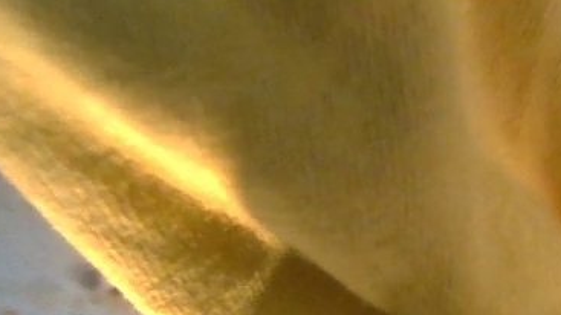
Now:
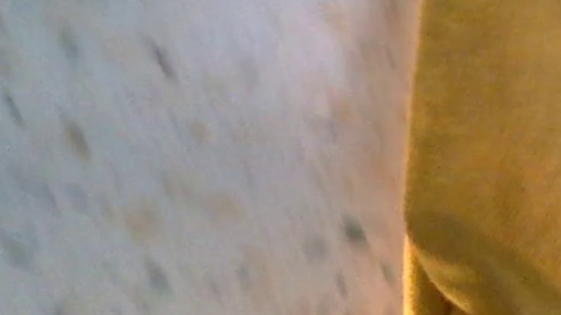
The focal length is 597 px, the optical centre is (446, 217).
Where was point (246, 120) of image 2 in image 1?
out of view
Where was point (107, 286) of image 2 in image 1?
out of view
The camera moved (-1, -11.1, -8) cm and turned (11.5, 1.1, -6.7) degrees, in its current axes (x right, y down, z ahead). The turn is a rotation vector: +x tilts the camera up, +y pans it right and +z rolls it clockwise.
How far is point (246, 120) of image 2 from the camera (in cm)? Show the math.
In image 1: out of view, so can't triangulate
Depth by eye ≈ 7.2 cm
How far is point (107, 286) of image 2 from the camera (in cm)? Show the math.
In image 1: out of view, so can't triangulate
Depth by eye ≈ 6.9 cm
